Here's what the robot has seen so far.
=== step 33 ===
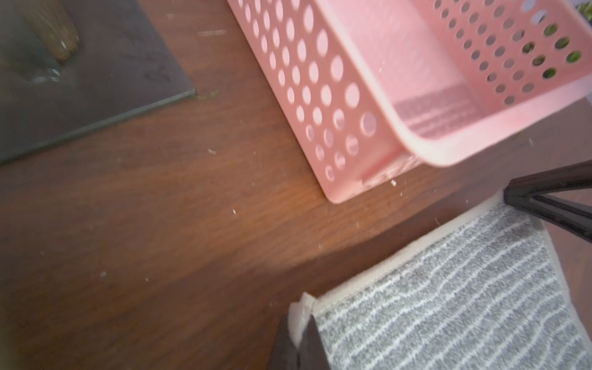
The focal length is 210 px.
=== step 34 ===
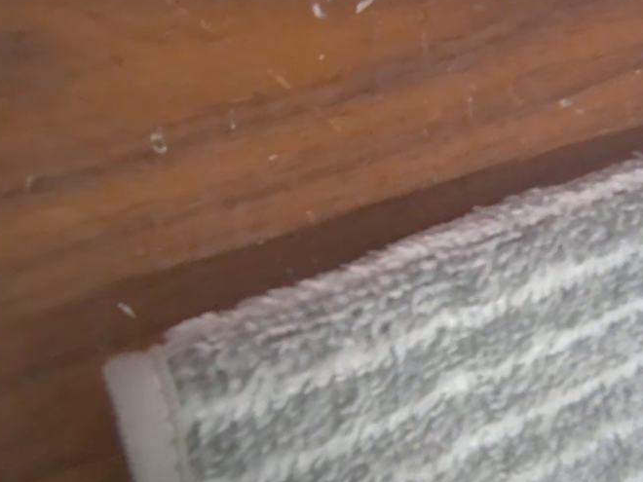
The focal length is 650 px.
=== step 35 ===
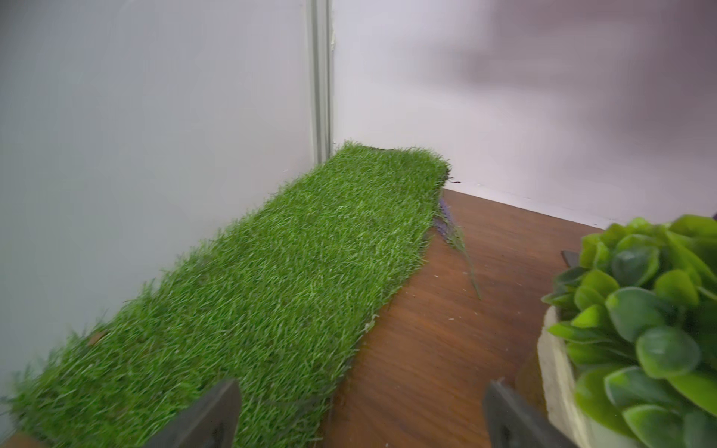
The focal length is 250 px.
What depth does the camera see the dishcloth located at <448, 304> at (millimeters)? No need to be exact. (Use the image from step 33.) Looks like 132 mm.
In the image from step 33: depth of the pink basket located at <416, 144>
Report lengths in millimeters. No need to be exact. Its depth is about 75 mm.
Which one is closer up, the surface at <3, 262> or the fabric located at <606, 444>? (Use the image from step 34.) The surface at <3, 262> is the nearer one.
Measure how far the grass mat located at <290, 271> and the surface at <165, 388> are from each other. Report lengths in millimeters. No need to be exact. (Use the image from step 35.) Just about 130 mm.
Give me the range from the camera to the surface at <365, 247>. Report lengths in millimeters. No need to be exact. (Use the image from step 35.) Looks like 303 mm.
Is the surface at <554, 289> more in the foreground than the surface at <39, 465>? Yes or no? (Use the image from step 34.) no
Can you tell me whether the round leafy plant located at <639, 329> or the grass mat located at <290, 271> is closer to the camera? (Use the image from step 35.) Looks like the round leafy plant.
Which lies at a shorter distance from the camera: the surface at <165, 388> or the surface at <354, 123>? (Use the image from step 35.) The surface at <165, 388> is closer to the camera.
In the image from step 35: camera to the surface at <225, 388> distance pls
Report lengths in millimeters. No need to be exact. That's 85 mm.
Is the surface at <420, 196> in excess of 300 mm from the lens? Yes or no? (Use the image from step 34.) no
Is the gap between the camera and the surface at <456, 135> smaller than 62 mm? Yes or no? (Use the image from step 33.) no
